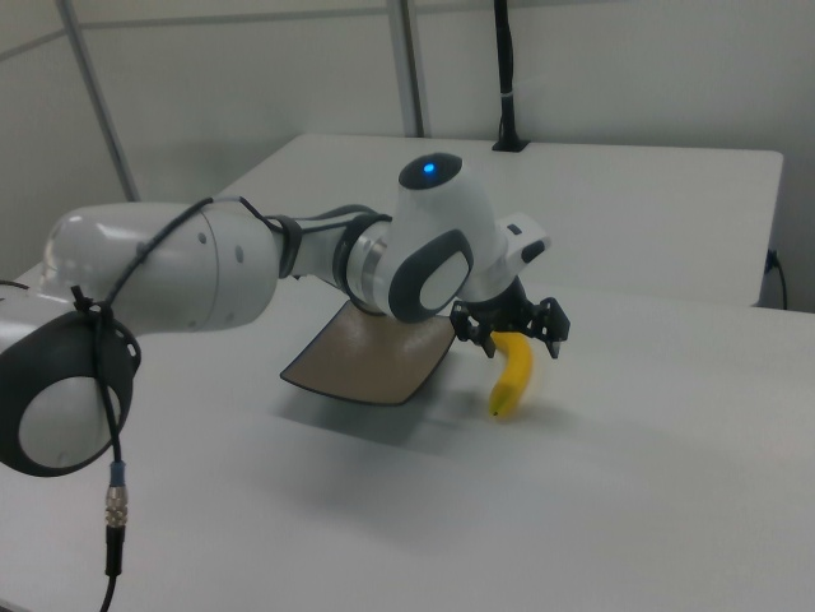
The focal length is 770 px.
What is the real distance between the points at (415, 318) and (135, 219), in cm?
32.2
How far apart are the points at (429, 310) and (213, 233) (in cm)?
26.6
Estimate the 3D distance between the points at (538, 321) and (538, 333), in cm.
1.7
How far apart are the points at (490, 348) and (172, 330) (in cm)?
52.9
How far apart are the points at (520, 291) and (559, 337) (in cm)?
8.8
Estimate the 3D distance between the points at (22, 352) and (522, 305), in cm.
59.2
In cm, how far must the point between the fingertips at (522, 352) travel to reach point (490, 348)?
4.4
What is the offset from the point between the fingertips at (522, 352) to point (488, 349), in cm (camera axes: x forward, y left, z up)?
0.5, 4.6, 0.3
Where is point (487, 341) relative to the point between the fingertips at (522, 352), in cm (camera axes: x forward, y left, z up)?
0.1, 4.9, 1.6
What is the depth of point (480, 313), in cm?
94.1
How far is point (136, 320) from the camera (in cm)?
59.8
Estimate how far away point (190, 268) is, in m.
0.61
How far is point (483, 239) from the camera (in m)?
0.85
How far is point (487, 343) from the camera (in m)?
1.06
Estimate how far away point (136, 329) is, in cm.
60.4
